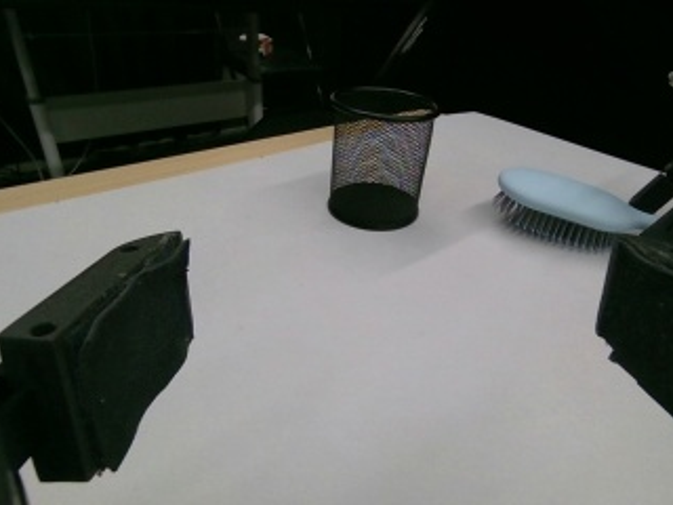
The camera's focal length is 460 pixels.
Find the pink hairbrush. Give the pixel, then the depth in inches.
Not in the image.

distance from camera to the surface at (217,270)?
13 inches.

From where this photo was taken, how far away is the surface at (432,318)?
12 inches.

